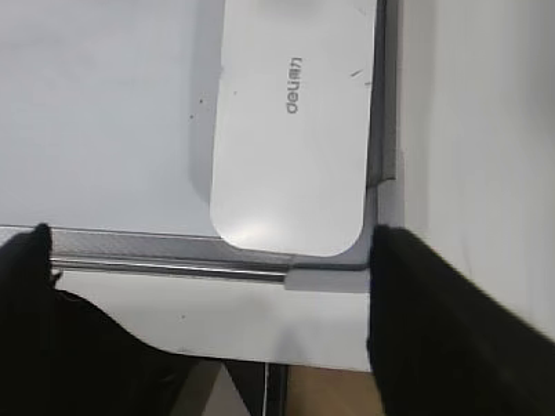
Q1. If you stood beside the camera facing the same way as the lens, which side is the blackboard seen at x=46, y=7 on, left or right?
A) left
B) right
A1. A)

Q2. To get the blackboard seen at x=46, y=7 out of the picture by the longest sideways route, do I slide it right or left?
A) right
B) left
A2. A)

